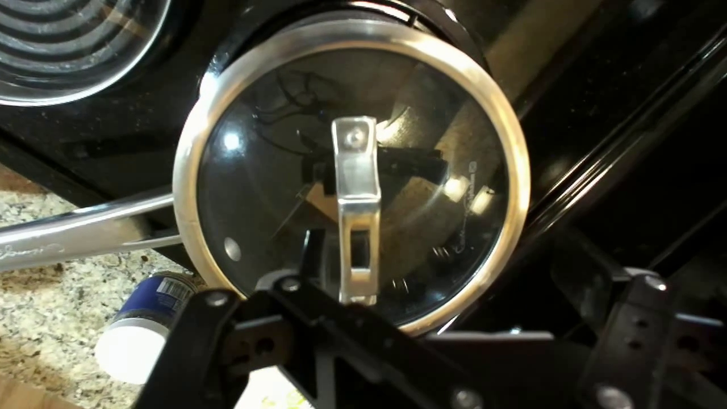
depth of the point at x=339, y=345 88 mm
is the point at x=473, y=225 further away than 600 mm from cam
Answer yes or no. no
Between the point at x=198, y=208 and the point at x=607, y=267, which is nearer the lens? the point at x=607, y=267
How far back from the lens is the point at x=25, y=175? 312 mm
